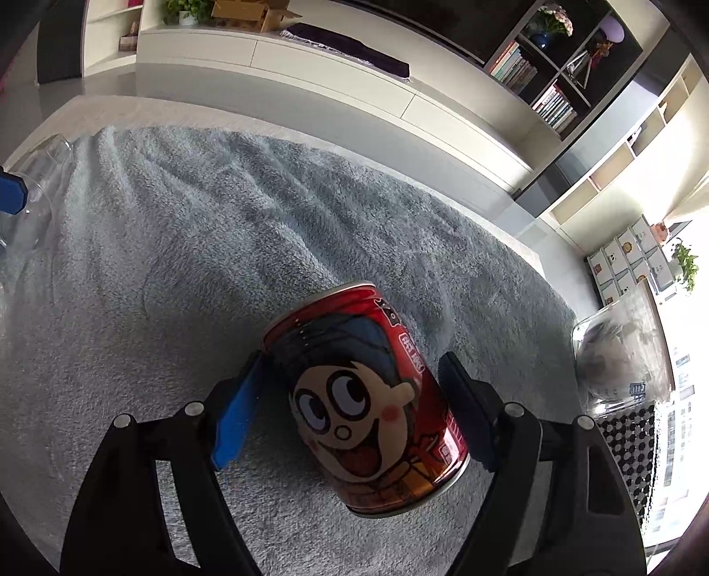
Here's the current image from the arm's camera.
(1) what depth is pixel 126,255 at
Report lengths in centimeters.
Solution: Depth: 12.0 centimeters.
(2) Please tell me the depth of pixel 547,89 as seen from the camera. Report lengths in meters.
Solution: 0.887 meters.
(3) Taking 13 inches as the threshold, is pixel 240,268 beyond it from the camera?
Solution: no
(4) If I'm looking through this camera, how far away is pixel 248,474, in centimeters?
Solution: About 9.8 centimeters.
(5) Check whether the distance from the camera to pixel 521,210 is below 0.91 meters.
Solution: no
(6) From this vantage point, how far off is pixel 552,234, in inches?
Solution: Estimated at 63.2 inches.
